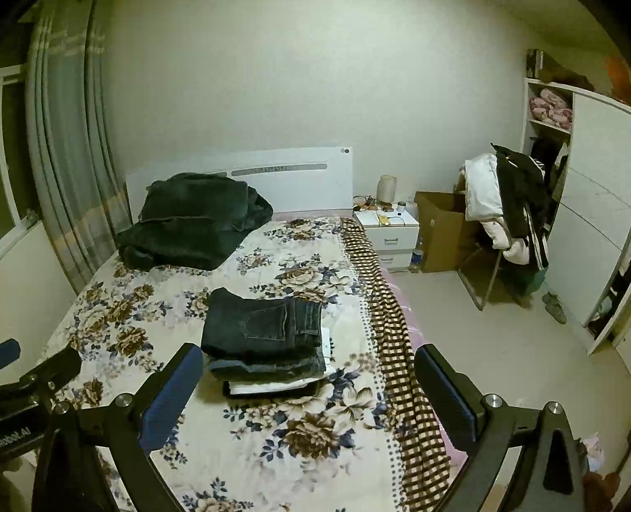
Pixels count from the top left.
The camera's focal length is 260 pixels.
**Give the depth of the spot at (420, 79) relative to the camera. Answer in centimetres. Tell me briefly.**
Relative to the camera, the spot at (420, 79) sits at a depth of 148.6 centimetres.

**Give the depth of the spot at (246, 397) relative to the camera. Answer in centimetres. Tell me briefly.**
Relative to the camera, the spot at (246, 397) sits at a depth of 66.6 centimetres.

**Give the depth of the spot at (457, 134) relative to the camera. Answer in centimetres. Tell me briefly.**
Relative to the camera, the spot at (457, 134) sits at a depth of 174.7 centimetres.

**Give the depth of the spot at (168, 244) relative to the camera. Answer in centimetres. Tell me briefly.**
Relative to the camera, the spot at (168, 244) sits at a depth of 121.6 centimetres.

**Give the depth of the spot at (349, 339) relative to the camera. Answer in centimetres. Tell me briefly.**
Relative to the camera, the spot at (349, 339) sits at a depth of 85.7 centimetres.

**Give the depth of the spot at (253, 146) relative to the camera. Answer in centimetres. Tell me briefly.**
Relative to the camera, the spot at (253, 146) sits at a depth of 165.4 centimetres.

